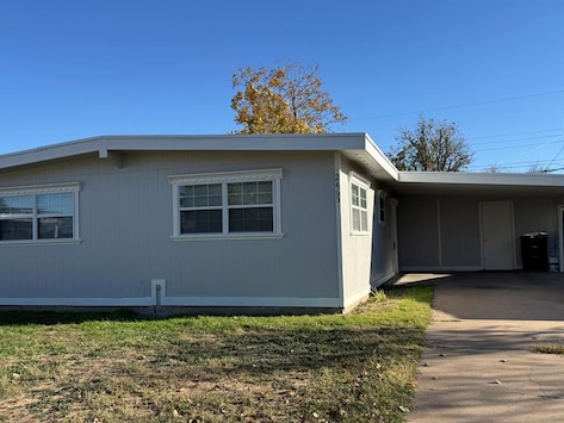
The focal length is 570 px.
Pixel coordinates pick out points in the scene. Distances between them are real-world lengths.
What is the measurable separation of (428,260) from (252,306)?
31.9 feet

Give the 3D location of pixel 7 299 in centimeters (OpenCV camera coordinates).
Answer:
(-552, 177, 1140)

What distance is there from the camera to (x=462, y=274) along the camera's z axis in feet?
53.7

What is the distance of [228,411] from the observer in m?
4.55

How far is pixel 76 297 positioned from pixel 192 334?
385 cm

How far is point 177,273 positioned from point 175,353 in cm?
347

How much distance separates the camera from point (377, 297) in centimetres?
1115

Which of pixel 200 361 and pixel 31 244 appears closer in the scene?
pixel 200 361

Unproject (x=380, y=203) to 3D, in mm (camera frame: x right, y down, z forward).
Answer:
(2505, -211, 14489)

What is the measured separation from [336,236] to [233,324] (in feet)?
7.17

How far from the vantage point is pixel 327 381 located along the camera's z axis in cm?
531

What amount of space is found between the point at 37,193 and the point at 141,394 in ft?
24.2

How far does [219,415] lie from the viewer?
4460 mm

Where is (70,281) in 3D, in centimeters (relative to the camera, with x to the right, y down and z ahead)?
(-405, 135, 1089)

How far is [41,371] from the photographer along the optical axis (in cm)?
614

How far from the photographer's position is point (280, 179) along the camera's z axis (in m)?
9.53

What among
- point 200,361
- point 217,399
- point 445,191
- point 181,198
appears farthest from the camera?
point 445,191

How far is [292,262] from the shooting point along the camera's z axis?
9520mm

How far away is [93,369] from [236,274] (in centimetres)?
395

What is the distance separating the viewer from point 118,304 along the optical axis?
10.5m

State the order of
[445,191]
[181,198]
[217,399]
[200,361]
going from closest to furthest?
1. [217,399]
2. [200,361]
3. [181,198]
4. [445,191]

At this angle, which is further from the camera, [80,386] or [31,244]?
[31,244]

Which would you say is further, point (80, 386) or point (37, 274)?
point (37, 274)
